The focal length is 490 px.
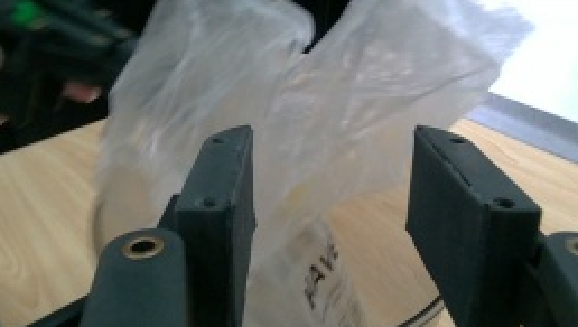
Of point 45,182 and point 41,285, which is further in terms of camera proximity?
point 45,182

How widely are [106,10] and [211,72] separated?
3.976 feet

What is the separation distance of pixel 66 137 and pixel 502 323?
55.5cm

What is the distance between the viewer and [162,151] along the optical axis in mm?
173

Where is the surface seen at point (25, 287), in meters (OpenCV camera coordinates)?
(-0.199, 0.094, 0.372)

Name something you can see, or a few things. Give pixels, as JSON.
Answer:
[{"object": "bag", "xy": [355, 72]}]

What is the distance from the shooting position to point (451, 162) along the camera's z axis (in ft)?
0.278

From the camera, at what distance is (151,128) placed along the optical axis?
17.3 centimetres

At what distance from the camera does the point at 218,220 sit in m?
0.073

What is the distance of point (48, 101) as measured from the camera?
218 mm

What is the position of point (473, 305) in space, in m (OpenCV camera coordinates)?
(0.028, 0.022, 0.075)

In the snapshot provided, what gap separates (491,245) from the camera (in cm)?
7.1

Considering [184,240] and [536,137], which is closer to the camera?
[184,240]

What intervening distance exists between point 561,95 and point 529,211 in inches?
75.82

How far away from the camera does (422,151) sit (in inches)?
3.74

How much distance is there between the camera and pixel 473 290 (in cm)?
7.5

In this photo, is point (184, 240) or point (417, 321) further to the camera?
point (417, 321)
